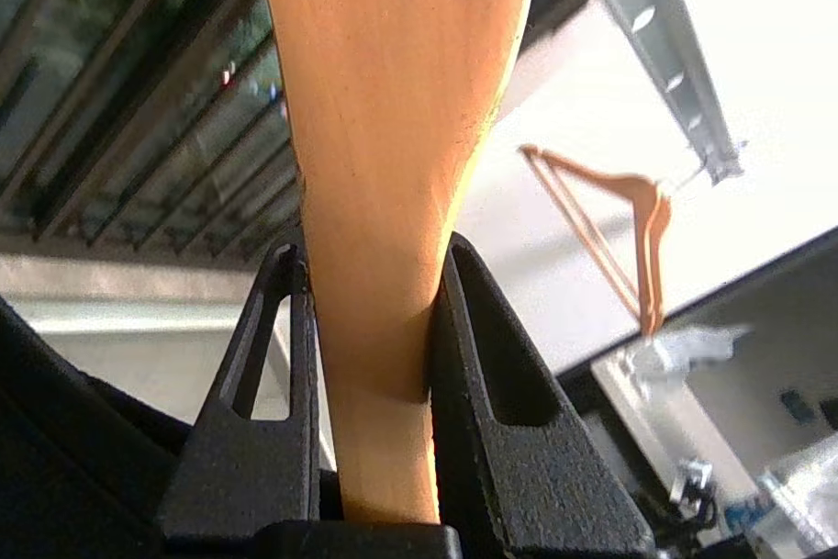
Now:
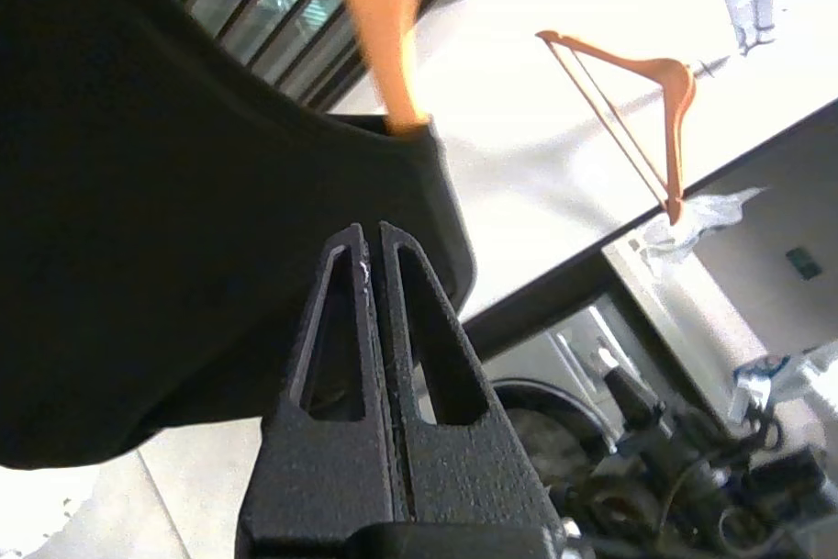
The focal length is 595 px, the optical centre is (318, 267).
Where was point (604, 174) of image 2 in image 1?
[592, 295]
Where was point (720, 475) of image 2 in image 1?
[663, 550]
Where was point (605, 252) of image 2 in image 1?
[595, 370]
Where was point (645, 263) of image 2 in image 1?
[635, 388]
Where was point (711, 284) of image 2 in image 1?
[705, 420]
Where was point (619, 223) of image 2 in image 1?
[606, 342]
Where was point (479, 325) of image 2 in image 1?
hidden
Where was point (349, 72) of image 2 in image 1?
hidden
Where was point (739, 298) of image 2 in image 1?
[733, 438]
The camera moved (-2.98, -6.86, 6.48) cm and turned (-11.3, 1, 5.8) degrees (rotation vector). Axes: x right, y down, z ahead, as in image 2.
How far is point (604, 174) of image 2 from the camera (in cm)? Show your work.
Same point in image 1: (592, 295)
Lens distortion: small
With the camera's turn undone = (592, 295) rotated by (11.3, -1, -5.8) degrees = (579, 150)
Disparity in x = 579 − 604 = -25 px
Pixels from centre = 579 − 318 = 261 px
Depth = (focal length × move right − pixels from centre × move ahead) ÷ disparity = (595 × (-2.98) − 261 × 6.48) ÷ (-25) = (-1773.1 − 1691.28) ÷ (-25) = -3464.38 ÷ (-25) = 138.6 cm
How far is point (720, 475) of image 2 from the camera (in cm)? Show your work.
Same point in image 1: (663, 550)
Lens distortion: small
With the camera's turn undone = (663, 550) rotated by (11.3, -1, -5.8) degrees = (647, 383)
Disparity in y = 383 − 475 = -92 px
Pixels from centre = 383 − 267 = 116 px
Depth = (focal length × move down − pixels from centre × move ahead) ÷ disparity = (595 × (-6.86) − 116 × 6.48) ÷ (-92) = (-4081.7 − 751.68) ÷ (-92) = -4833.38 ÷ (-92) = 52.5 cm
